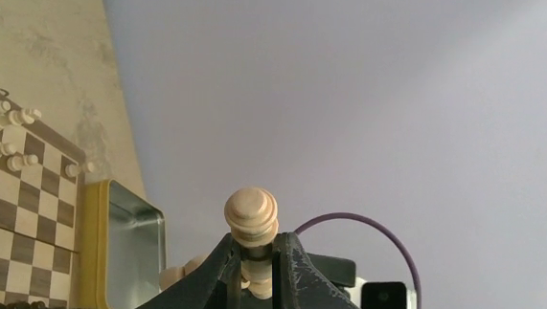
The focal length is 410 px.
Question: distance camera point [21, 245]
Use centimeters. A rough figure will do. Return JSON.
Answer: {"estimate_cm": 42}

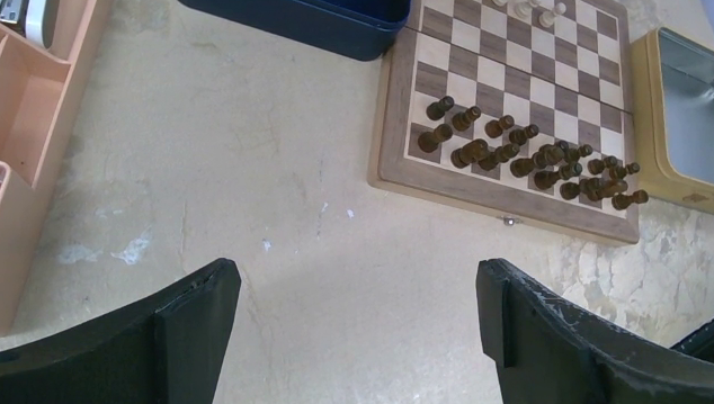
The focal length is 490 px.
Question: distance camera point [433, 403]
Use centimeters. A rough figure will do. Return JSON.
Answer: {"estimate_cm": 38}

